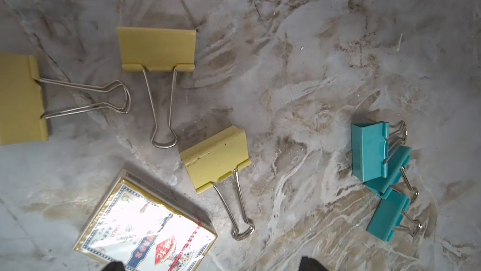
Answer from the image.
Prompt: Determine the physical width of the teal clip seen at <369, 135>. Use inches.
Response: 1.2 inches

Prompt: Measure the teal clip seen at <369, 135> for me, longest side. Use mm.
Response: 51 millimetres

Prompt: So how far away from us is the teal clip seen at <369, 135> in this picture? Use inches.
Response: 7.9 inches

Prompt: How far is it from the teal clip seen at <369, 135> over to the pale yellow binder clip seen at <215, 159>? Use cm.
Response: 14.8 centimetres

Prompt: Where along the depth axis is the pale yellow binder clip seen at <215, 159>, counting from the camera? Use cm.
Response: 16.7 centimetres

